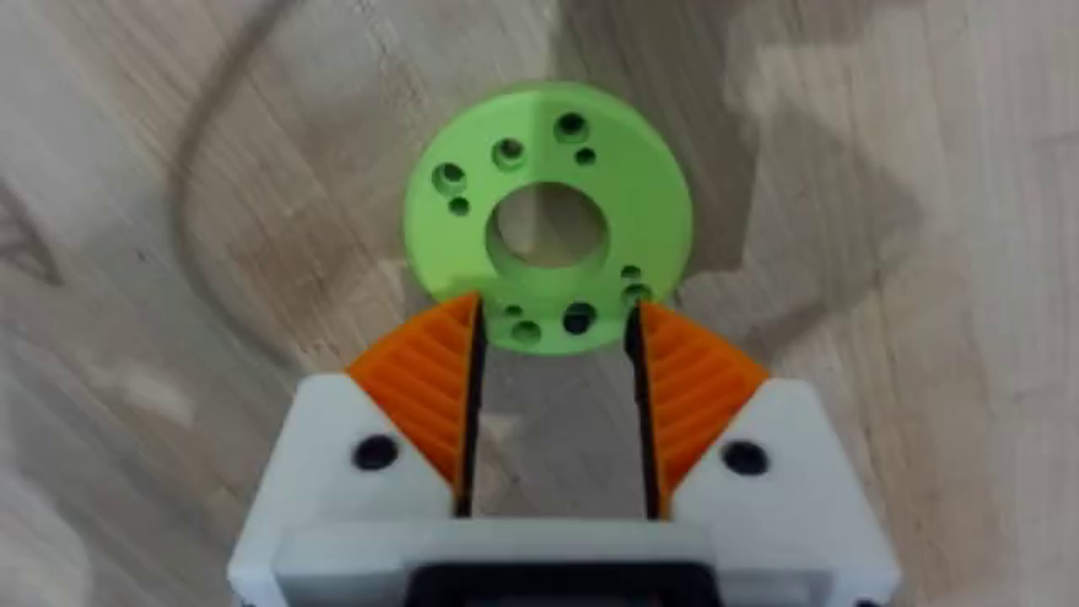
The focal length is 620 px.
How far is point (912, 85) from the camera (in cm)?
18.3
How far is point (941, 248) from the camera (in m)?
0.208
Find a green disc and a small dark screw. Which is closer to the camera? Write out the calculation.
Green disc: at (552, 134), depth ≈ 19.4 cm
Small dark screw: at (376, 449), depth ≈ 14.6 cm
Depths: 14.6 < 19.4
Closer to the camera: small dark screw
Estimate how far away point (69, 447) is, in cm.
26.2
